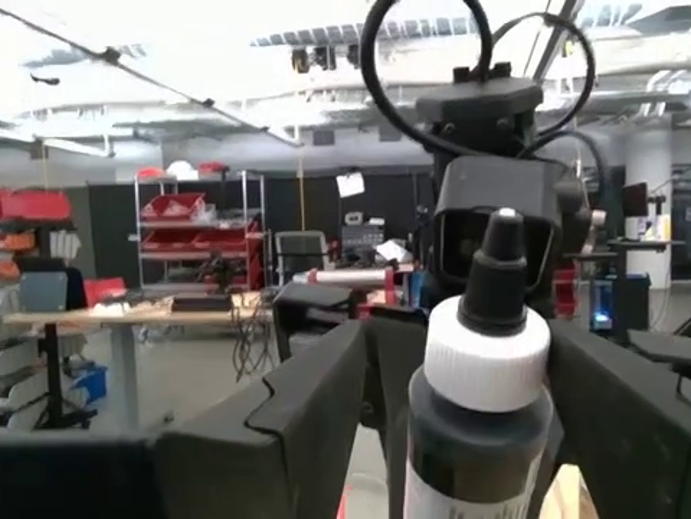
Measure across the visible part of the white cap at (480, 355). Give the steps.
Real size ≈ 2.5 cm
Edges: (426, 347), (544, 366)
Apparent size = √((544 − 426)² + (366 − 347)²) = 120 px
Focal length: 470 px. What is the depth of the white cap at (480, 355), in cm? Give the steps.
Depth = focal length × real size ÷ apparent size = 470 × 2.5 ÷ 120 = 9.8 cm
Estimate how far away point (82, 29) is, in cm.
361.9
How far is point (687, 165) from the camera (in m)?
4.84
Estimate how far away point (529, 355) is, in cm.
9.6
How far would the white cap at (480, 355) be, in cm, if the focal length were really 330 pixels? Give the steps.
Depth = focal length × real size ÷ apparent size = 330 × 2.5 ÷ 120 = 6.9 cm
